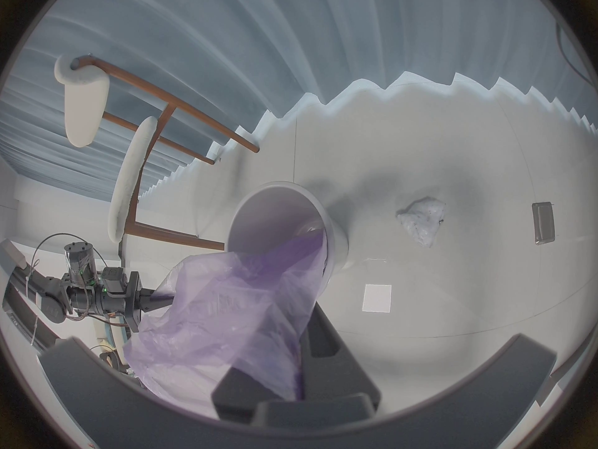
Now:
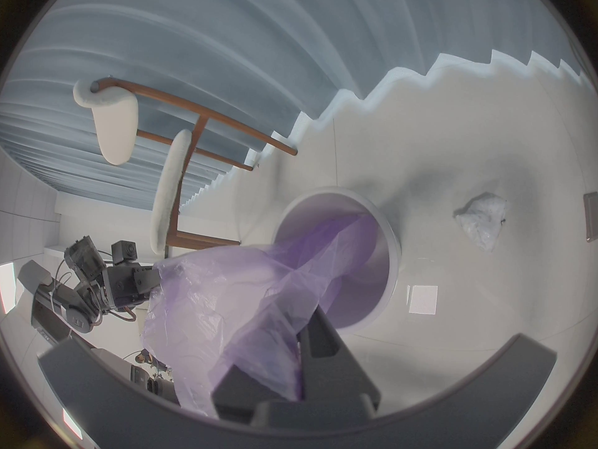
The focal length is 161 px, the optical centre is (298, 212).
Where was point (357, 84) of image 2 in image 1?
[321, 90]
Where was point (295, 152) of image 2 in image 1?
[257, 149]
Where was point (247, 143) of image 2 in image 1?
[212, 136]
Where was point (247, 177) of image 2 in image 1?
[208, 170]
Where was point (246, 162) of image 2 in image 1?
[209, 155]
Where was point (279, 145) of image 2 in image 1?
[242, 141]
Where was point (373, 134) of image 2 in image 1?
[331, 139]
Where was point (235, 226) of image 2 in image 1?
[193, 219]
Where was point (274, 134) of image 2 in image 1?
[238, 129]
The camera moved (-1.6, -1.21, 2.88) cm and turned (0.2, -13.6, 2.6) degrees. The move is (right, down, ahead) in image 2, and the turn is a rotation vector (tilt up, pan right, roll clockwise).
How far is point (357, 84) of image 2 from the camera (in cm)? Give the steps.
Match in image 1: (321, 90)
Lens distortion: too large to triangulate
Depth by eye ≈ 39.3 cm
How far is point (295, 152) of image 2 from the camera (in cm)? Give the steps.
Match in image 1: (257, 149)
Lens distortion: small
With the camera's turn undone = (257, 149) rotated by (-0.2, 13.6, -2.6) degrees = (293, 153)
Shift in x = 293 - 295 = -2 px, too small to triangulate
Depth by eye ≈ 65.3 cm
